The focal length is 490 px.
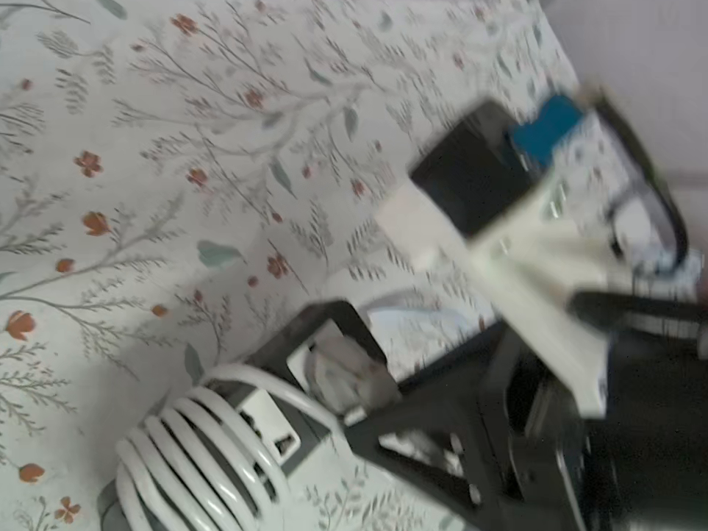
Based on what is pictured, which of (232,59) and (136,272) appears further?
(232,59)

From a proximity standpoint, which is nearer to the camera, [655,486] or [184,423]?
[655,486]

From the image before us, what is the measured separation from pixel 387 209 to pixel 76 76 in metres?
0.252

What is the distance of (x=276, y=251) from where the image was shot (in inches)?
13.28

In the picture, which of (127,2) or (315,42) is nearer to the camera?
(127,2)

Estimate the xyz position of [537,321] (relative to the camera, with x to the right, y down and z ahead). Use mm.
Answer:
(54, 17, 168)

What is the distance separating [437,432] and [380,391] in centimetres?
2.8

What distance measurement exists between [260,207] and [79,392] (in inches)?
6.55

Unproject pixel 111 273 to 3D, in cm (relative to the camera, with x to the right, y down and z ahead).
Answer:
(-14.4, 0.4, 26.9)

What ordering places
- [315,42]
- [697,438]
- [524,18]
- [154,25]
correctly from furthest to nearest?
[524,18] → [315,42] → [154,25] → [697,438]

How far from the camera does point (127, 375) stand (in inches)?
10.04

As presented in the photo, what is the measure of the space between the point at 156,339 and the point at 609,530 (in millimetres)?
222

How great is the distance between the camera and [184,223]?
306mm

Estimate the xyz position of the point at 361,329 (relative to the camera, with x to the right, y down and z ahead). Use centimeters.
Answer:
(0.1, 3.1, 26.0)

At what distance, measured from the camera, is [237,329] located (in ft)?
0.989

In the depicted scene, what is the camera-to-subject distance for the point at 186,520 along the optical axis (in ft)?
0.632

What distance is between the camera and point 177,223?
0.995 ft

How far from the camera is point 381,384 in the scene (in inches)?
9.16

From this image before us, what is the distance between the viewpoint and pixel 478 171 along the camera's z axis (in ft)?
0.528

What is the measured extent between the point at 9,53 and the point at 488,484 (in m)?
0.343

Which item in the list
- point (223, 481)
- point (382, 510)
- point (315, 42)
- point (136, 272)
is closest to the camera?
point (223, 481)

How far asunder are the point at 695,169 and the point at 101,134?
66.9cm

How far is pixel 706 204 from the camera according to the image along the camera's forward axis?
26.91 inches
